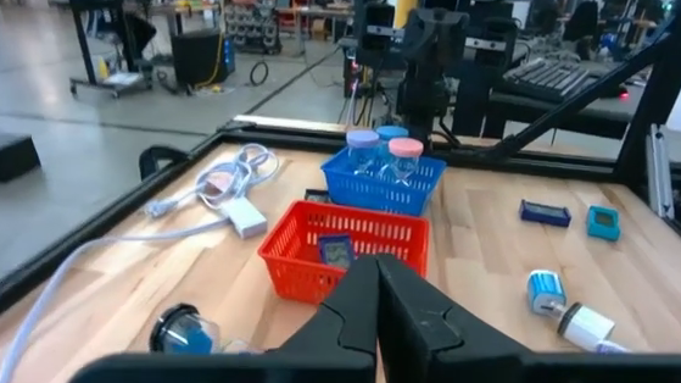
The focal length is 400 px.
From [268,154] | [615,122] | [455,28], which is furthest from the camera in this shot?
[615,122]

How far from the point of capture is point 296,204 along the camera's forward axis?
0.44 metres

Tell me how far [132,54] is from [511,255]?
4.57 meters

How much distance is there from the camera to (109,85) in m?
3.92

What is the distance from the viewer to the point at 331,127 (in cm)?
84.3

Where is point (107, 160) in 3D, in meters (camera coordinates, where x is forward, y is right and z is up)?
(2.721, -1.616, 0.215)

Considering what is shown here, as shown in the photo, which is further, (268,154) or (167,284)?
(268,154)

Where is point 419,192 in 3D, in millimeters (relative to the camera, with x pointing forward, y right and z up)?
(496, 99, -1)

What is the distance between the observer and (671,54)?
1.917ft

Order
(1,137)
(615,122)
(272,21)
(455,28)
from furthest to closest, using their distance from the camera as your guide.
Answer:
1. (272,21)
2. (1,137)
3. (615,122)
4. (455,28)

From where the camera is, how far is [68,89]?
4.14 metres

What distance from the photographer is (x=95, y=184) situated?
7.831 ft

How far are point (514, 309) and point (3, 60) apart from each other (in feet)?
20.25

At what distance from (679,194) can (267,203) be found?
0.68m

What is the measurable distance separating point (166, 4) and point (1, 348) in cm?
470.3

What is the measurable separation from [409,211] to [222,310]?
0.26m

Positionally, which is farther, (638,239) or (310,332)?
(638,239)

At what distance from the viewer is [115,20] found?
3814 mm

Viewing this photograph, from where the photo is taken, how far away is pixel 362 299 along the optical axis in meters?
0.07

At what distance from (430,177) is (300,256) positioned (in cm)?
23.0

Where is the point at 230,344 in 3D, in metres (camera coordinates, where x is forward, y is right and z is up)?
(0.335, -0.095, -0.132)

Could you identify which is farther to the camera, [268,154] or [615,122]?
[615,122]

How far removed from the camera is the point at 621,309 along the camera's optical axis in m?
0.40
